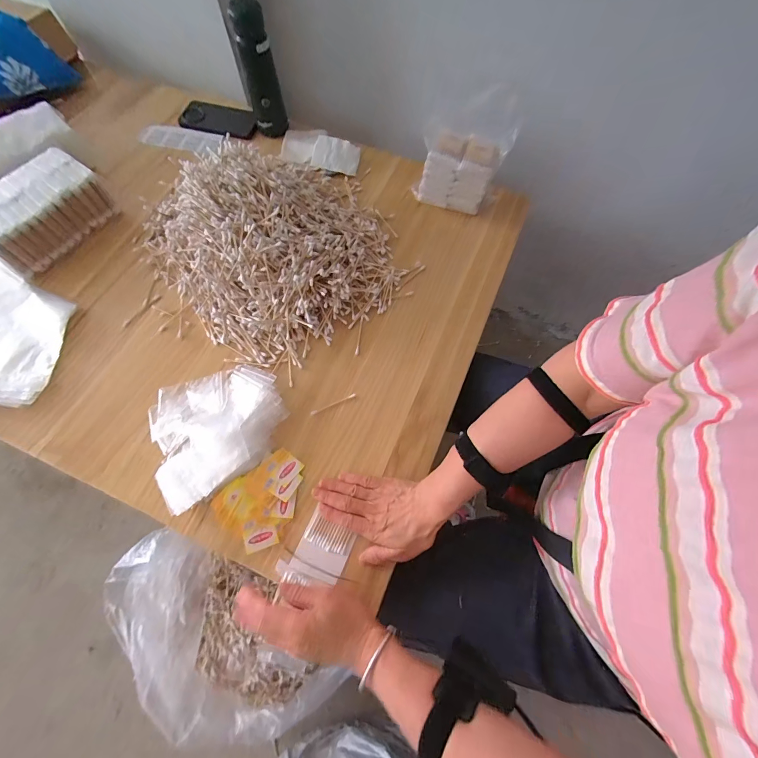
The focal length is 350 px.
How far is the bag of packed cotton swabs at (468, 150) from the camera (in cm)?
51.9
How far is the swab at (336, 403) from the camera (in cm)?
49.4
